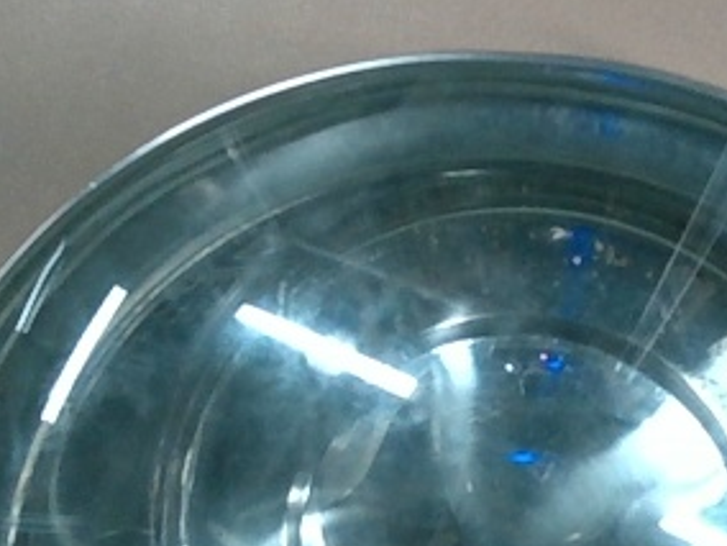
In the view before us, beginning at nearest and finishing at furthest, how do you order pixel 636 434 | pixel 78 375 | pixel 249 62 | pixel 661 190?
pixel 661 190, pixel 78 375, pixel 636 434, pixel 249 62

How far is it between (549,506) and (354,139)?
0.369 ft

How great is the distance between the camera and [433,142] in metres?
0.20

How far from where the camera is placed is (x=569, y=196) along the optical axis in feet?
0.67

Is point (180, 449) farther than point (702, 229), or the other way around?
point (180, 449)

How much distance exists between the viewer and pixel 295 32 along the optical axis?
0.32m

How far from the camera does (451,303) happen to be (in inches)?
9.32

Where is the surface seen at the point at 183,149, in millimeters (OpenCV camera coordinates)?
(-32, -22, 194)

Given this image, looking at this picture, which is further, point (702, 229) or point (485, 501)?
point (485, 501)

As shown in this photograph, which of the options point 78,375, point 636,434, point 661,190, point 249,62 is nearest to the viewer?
point 661,190

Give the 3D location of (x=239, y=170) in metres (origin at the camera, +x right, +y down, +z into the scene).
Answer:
(-0.023, -0.019, 0.198)

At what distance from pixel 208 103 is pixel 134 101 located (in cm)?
2.3

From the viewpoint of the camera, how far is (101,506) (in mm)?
230

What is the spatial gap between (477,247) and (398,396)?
5.1 cm

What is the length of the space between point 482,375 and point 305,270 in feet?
0.18

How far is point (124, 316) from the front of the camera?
21.2 cm

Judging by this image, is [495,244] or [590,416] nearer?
[495,244]

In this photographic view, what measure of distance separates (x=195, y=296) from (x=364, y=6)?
0.435 ft

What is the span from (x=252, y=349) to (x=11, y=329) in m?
0.05

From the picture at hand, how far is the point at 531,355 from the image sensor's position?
243 millimetres

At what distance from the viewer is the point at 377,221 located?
8.35 inches

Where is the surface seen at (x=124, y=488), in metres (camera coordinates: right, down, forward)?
(-0.054, 0.049, 0.233)

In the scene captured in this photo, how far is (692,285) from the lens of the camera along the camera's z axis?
20.8 cm
